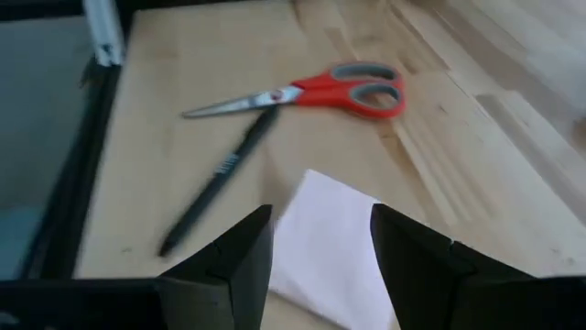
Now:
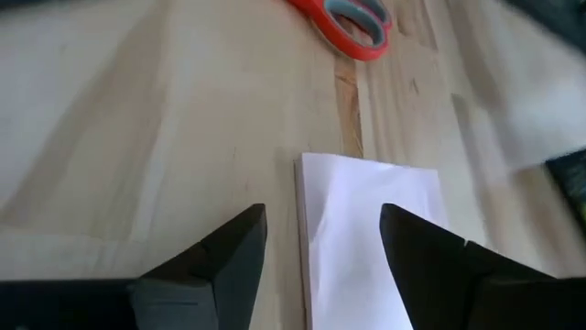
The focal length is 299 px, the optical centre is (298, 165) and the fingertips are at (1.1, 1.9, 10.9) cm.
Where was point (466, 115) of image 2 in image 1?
[497, 105]
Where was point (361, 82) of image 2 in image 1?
[399, 130]
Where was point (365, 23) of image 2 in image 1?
[383, 90]
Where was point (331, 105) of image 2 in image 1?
[386, 158]
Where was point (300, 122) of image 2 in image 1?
[373, 179]
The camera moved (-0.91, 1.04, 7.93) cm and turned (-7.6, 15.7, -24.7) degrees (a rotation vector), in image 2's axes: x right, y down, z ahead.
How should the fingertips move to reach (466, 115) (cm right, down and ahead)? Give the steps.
Match in image 1: (497, 105)
Lens distortion: small
With the camera's turn undone = (497, 105) rotated by (7.6, -15.7, 24.7) degrees = (412, 138)
Parallax in x = 412 - 466 = -54 px
Pixels from centre = 412 - 298 = 114 px
Depth = (focal length · move right - pixels from centre · move ahead) / parallax = (299 · (-0.91) - 114 · 7.93) / (-54) = (-272.09 - 904.02) / (-54) = -1176.11 / (-54) = 21.8 cm
Right of the camera ≈ 12.4 cm
Down from the camera ≈ -3.7 cm
Offset = (right, down, depth) - fingertips = (12.4, -3.7, 21.8) - (1.1, 1.9, 10.9) = (11.3, -5.6, 10.9) cm
Is that point where the fingertips would close? no
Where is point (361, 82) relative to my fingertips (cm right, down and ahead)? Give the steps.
Match in image 1: (399, 130)
Lens distortion: small
With the camera's turn undone = (399, 130) rotated by (7.6, -15.7, 24.7) degrees = (330, 120)
Parallax in y = 120 - 82 = 38 px
Pixels from centre = 120 - 165 = -45 px
Depth = (focal length · move down - pixels from centre · move ahead) / parallax = (299 · 1.04 - (-45) · 7.93) / 38 = (310.96 - (-356.85)) / 38 = 667.81 / 38 = 17.6 cm
Right of the camera = (x - centre x) · depth / focal length = (361 - 298) · 17.6 / 299 = 3.7 cm
Down from the camera = (y - centre y) · depth / focal length = (82 - 165) · 17.6 / 299 = -4.9 cm
Offset = (right, down, depth) - fingertips = (3.7, -4.9, 17.6) - (1.1, 1.9, 10.9) = (2.6, -6.8, 6.7) cm
Is that point where the fingertips would close? no
